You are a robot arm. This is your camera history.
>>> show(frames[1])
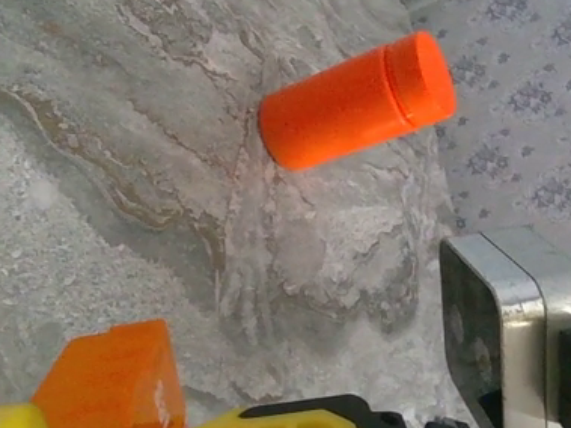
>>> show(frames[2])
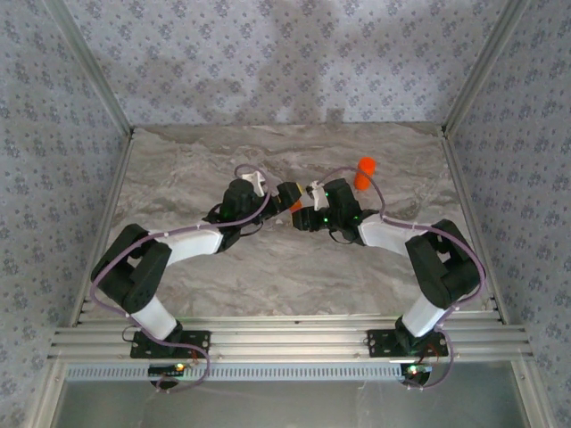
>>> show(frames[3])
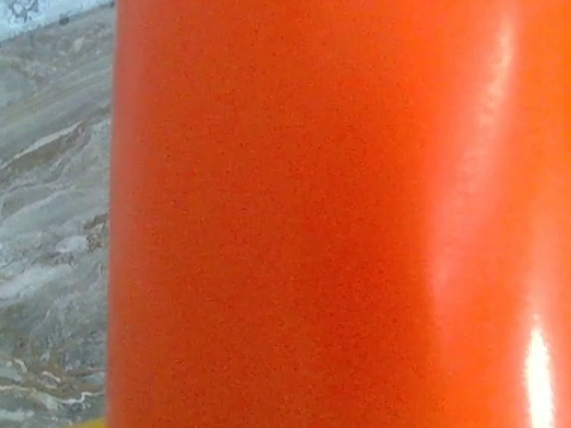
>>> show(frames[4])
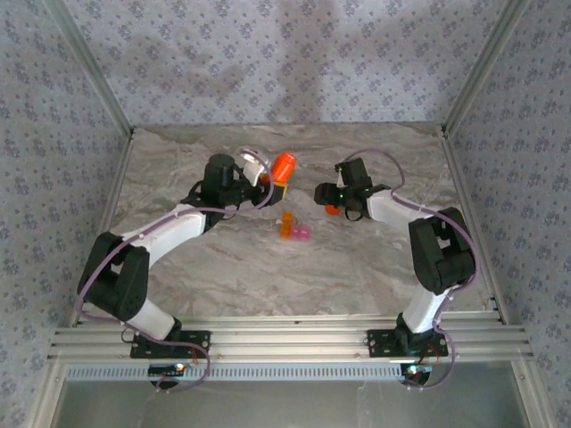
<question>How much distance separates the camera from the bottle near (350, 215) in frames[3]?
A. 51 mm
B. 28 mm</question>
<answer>A</answer>
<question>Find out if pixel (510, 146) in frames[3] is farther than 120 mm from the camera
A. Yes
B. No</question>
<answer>B</answer>
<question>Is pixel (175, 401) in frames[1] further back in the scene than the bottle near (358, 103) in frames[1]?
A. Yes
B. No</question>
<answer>B</answer>
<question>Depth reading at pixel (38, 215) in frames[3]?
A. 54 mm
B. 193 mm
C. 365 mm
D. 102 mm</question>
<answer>C</answer>
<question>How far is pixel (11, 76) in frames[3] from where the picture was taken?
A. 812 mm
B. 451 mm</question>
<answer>B</answer>
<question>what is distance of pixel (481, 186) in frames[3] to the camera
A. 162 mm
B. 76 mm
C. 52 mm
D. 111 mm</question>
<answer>C</answer>
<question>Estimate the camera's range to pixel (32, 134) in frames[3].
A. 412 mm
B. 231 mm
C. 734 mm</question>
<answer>A</answer>
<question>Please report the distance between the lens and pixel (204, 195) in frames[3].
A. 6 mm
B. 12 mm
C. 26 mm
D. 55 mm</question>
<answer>D</answer>
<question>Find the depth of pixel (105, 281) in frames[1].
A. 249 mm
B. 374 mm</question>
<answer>A</answer>
